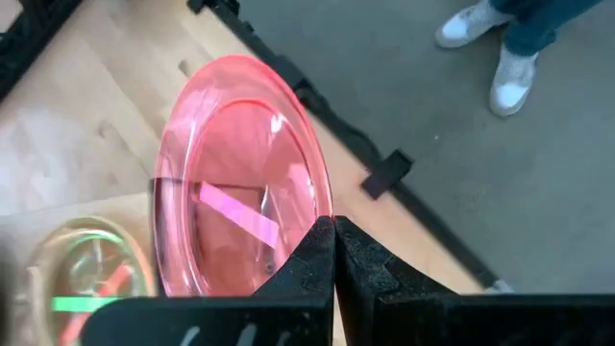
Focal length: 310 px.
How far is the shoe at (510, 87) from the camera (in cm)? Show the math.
Real size ≈ 18.0 cm
Endpoints: (503, 116), (519, 56)
Size in the image = sqrt((519 - 503)^2 + (116 - 56)^2) = 62 px
Depth = focal length * real size / size in the image = 310 * 18.0 / 62 = 90.0 cm
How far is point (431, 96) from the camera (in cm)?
109.6
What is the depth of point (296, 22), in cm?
127.5
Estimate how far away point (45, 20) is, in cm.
54.4
